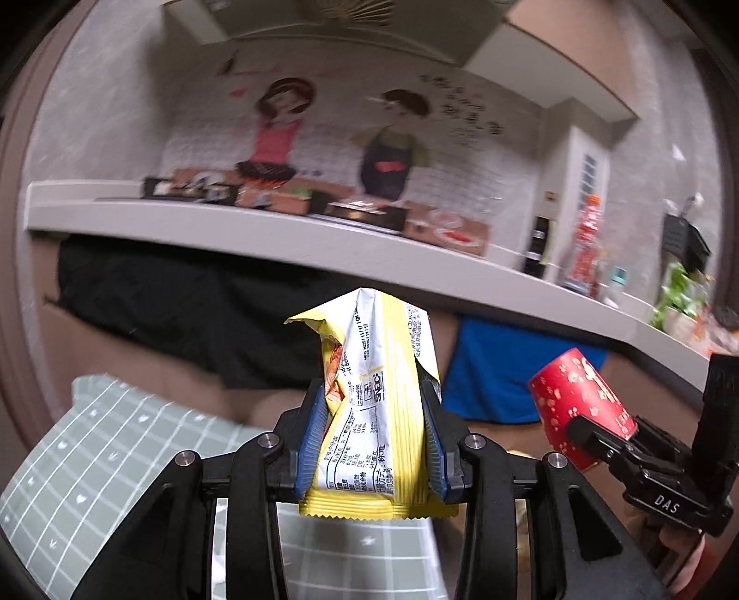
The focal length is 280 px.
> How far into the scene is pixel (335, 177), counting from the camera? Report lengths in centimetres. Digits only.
82.8
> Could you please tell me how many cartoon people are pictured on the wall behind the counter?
There are two cartoon people on the wall.
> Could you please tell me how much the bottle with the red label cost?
I can't tell its price from the photo.
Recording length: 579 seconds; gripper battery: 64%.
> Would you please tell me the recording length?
579 seconds
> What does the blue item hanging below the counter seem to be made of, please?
Fabric
